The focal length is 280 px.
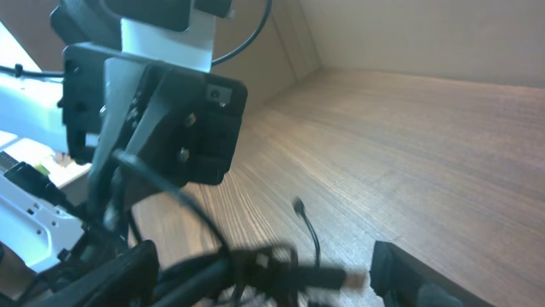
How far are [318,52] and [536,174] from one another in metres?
0.773

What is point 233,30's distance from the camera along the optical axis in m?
0.887

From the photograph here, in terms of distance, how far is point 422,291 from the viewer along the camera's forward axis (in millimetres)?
69

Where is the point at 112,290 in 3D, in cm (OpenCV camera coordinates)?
(-3.9, 3.3, 6.7)

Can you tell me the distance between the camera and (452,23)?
1.793ft

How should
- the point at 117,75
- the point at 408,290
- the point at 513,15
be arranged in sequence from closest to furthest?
the point at 408,290, the point at 117,75, the point at 513,15

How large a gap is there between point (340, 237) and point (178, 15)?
0.354m

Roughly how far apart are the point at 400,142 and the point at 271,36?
0.610 meters

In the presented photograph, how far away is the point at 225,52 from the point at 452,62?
0.634m

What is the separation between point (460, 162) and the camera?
0.418m

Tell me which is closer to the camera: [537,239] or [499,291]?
[499,291]

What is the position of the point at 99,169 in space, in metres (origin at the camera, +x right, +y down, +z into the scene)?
(-0.065, 0.006, 0.102)

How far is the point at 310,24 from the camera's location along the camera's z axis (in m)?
0.951

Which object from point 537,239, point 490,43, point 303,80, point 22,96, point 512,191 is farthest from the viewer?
point 303,80

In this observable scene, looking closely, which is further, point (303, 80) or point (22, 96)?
point (303, 80)

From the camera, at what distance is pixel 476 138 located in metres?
0.442

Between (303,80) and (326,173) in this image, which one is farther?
(303,80)

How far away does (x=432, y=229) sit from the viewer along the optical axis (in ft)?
1.157

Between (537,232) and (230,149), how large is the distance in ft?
1.136

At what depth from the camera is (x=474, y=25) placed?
0.515 metres

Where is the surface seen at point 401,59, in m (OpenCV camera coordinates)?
(0.327, -0.237, 0.705)

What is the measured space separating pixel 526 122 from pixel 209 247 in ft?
1.807

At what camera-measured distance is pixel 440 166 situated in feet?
1.402
